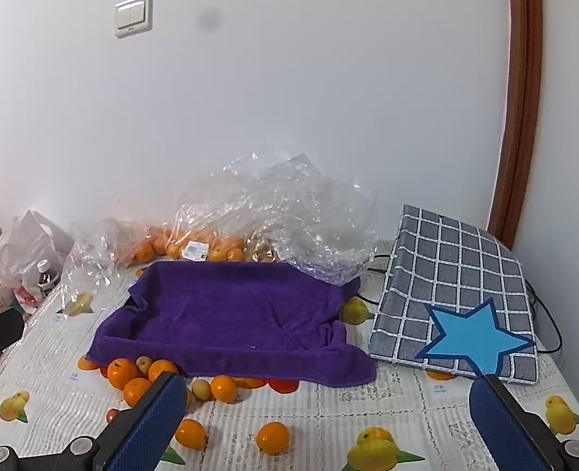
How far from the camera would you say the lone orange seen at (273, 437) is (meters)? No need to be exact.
Estimated at 0.29 m.
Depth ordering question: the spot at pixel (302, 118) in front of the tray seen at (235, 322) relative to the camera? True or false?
false
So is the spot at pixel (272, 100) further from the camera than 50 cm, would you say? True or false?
true
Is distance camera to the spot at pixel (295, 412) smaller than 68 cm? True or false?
true
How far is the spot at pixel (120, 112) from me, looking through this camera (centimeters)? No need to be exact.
Around 64 cm.
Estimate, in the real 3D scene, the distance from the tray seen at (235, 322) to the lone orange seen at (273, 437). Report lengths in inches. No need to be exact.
8 in or so.
